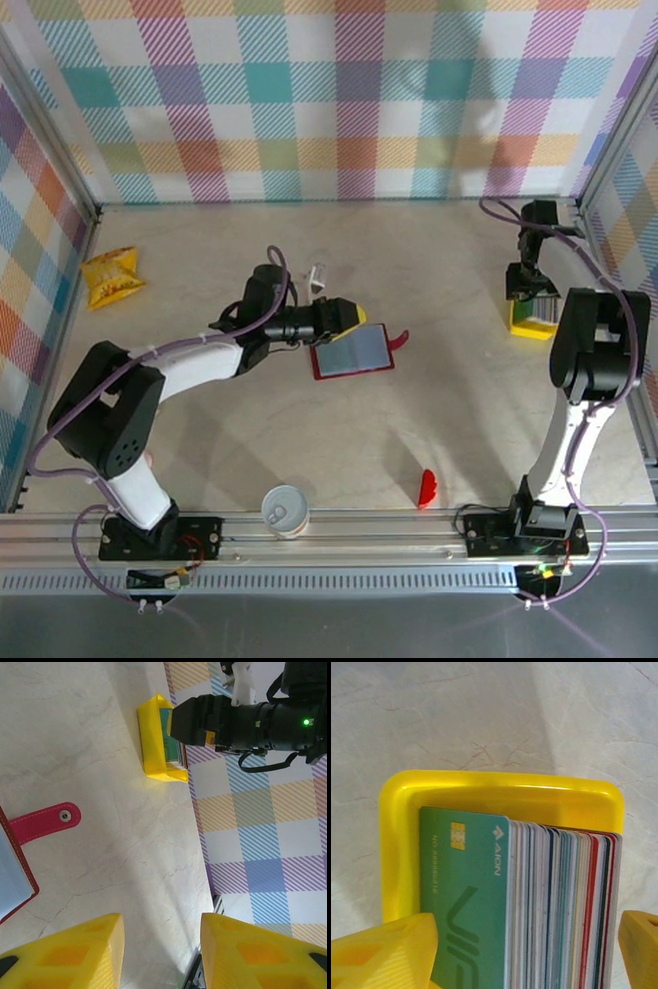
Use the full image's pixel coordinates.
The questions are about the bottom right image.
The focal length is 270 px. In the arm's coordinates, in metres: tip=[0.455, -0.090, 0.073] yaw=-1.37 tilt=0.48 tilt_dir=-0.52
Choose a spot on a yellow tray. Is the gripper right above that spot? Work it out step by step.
Yellow tray: at (499, 791)
Where the gripper would land: (494, 882)
Gap right in the image ~ 0.003 m
Gap up in the image ~ 0.047 m
Image right, in the arm's axes = (cos(yaw), sin(yaw)) = (cos(-1.37), sin(-1.37)) = (0.199, -0.980)
Image up, in the arm's axes = (-sin(yaw), cos(yaw)) = (0.980, 0.199)
Move = gap right * image right + gap up * image up = 0.003 * (0.199, -0.980) + 0.047 * (0.980, 0.199) = (0.047, 0.006) m
New position = tip + move = (0.455, -0.090) + (0.047, 0.006) = (0.502, -0.084) m
Distance to move = sqrt(0.047**2 + 0.006**2) = 0.047 m
Lined up (within 0.02 m)? 0.047 >= 0.02, so no
